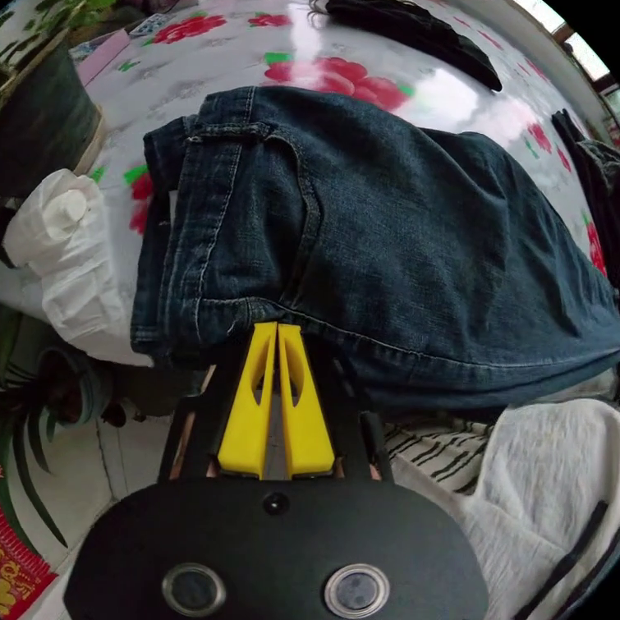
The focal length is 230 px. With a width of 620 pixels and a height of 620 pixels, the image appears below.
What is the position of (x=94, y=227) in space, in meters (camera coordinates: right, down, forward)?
(-0.193, -0.081, 0.144)

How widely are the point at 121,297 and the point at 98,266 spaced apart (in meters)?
0.038

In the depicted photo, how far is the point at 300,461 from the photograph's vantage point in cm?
5.8

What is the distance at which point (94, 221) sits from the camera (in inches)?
5.71

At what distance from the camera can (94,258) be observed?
0.142 metres

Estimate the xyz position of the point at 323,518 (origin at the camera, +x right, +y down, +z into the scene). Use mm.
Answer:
(5, 48, 40)

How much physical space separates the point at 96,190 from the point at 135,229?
76 mm

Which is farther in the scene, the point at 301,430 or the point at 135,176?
the point at 135,176

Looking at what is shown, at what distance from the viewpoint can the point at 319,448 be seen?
2.45 inches

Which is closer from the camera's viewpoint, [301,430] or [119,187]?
[301,430]

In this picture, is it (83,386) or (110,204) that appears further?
(83,386)

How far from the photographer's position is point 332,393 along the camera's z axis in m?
0.082

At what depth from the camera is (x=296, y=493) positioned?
0.045m

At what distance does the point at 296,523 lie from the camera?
38mm

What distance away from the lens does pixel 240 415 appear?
0.069 metres

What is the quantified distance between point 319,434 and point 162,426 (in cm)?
104.3

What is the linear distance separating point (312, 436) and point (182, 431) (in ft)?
0.138
